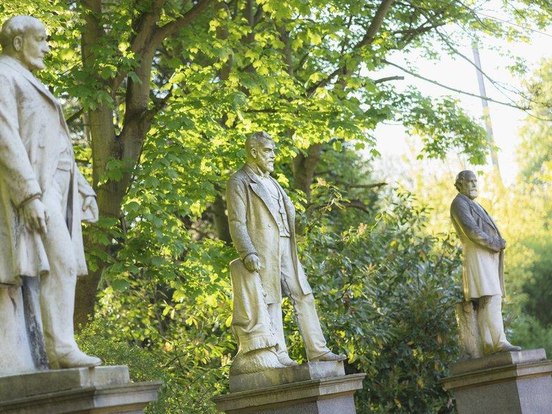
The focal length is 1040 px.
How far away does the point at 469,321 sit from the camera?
11.5 meters

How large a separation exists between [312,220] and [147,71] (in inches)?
134

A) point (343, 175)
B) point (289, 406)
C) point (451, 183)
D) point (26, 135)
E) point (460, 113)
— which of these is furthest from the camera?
point (451, 183)

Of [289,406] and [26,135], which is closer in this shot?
[26,135]

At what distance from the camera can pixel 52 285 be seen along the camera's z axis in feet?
18.7

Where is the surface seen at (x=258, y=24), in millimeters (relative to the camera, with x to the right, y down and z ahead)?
(-271, -2866, 16290)

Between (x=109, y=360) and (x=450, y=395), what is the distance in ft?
18.1

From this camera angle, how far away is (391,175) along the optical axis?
130ft

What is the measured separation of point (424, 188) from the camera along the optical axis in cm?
3113

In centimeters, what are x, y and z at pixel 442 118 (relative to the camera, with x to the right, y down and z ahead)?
(285, -153, 1780)

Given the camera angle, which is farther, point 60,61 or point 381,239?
point 381,239

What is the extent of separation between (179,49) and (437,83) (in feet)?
15.1

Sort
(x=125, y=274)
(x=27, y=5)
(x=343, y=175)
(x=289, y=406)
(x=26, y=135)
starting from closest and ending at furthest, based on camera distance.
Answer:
(x=26, y=135)
(x=289, y=406)
(x=27, y=5)
(x=125, y=274)
(x=343, y=175)

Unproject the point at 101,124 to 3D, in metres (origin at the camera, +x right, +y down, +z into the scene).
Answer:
(-2.26, -1.07, 13.40)

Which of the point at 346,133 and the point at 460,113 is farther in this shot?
the point at 460,113

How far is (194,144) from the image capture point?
1448 centimetres

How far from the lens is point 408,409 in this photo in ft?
48.7

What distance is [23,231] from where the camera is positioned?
566cm

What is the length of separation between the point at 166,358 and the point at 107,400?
897 centimetres

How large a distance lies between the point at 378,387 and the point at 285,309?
1973 millimetres

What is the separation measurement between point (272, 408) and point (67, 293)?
11.7 feet

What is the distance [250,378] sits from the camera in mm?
8931

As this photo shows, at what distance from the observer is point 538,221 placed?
30.0 meters
